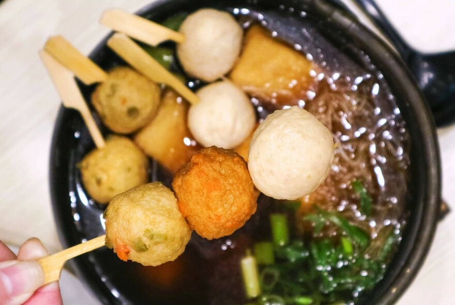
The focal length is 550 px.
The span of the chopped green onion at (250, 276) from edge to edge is 8 millimetres.
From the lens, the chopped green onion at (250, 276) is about 282 millimetres away.
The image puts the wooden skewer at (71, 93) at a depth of 262 millimetres.
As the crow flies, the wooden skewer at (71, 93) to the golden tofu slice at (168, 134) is 52 millimetres.
